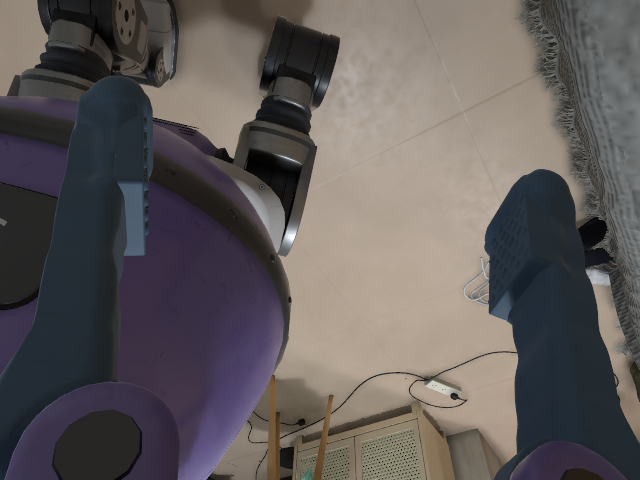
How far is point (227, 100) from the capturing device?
118.2 centimetres

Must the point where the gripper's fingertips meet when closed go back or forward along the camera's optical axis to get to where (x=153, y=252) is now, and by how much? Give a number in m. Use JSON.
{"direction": "forward", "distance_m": 0.164}

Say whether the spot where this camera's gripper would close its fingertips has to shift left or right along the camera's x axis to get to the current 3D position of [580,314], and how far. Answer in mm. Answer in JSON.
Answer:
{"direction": "right", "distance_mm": 50}

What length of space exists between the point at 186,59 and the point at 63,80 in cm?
49.8

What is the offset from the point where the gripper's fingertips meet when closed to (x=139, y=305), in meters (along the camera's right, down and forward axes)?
(-0.112, 0.060, 0.141)

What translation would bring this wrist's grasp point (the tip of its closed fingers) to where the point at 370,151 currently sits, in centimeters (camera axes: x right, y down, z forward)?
(13.4, -22.2, 113.0)

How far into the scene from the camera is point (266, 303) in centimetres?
37.6

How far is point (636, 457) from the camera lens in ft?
0.24

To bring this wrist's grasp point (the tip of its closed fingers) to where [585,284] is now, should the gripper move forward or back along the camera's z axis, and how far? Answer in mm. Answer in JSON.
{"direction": "back", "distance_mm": 31}

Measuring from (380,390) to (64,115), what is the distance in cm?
183.5

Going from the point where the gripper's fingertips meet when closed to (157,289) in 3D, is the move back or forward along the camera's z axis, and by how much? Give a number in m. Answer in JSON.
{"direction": "forward", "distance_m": 0.154}

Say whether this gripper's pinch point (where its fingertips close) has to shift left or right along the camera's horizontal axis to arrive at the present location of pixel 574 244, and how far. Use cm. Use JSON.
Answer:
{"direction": "right", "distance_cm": 5.9}

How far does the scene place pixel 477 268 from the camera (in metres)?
1.52

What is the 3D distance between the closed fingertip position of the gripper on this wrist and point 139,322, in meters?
0.19

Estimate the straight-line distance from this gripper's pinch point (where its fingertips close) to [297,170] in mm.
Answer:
626

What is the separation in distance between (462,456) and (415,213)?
1316mm

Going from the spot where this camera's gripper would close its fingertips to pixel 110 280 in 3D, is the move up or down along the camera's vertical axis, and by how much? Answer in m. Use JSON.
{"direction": "down", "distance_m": 0.028}

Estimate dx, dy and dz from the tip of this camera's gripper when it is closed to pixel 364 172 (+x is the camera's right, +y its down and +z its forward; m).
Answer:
(0.122, -0.170, 1.172)

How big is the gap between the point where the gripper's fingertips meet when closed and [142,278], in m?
0.19

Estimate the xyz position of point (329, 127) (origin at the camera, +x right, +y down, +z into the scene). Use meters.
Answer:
(0.025, -0.298, 1.223)
